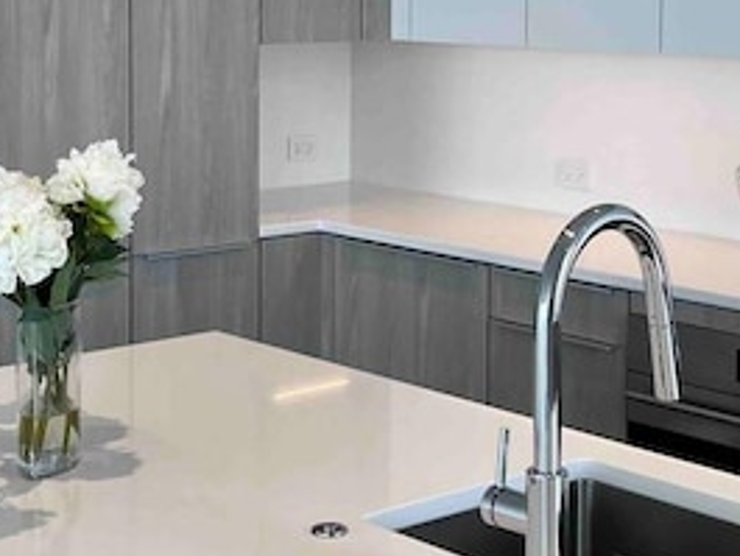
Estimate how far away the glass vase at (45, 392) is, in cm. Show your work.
Endpoints: (48, 307), (48, 478)
Physical span ~ 20.7 cm
Span in pixels = 478 - 307 = 171 px
Focal length ~ 1830 px
Distance from the camera = focal length * physical span / span in pixels = 1830 * 20.7 / 171 = 221.5 cm
